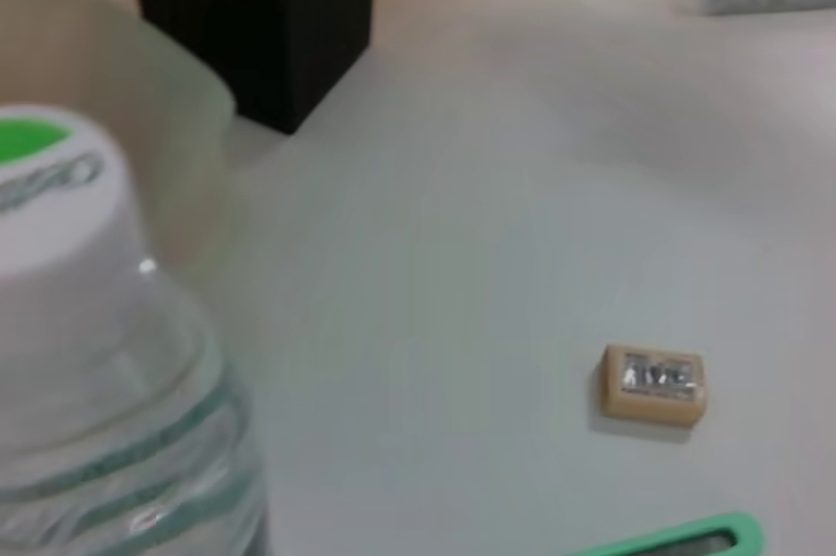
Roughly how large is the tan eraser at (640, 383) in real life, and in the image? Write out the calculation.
Actual size ≈ 3.4 cm
Endpoints: (601, 379), (705, 392)
Size in pixels = √((705 - 601)² + (392 - 379)²) = 105 px
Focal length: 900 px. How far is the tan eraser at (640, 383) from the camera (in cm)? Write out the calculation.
Depth = focal length × actual size / size in pixels = 900 × 3.4 / 105 = 29.1 cm
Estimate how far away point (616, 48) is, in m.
0.422
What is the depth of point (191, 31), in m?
0.360
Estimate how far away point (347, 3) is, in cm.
37.0
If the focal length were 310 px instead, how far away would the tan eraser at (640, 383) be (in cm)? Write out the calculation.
Depth = focal length × actual size / size in pixels = 310 × 3.4 / 105 = 10.0 cm
